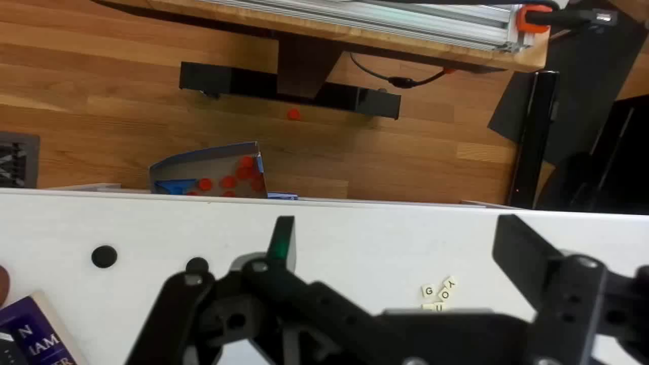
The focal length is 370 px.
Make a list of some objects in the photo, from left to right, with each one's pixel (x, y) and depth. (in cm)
1. purple book: [34, 326], 49.2 cm
2. black round disc: [105, 256], 52.4 cm
3. red round token: [204, 184], 92.1 cm
4. red round token: [227, 182], 92.0 cm
5. red round token: [241, 173], 92.3 cm
6. red round token: [247, 161], 92.9 cm
7. red round token: [257, 184], 94.1 cm
8. red round token: [293, 114], 118.8 cm
9. black power cable: [400, 82], 94.2 cm

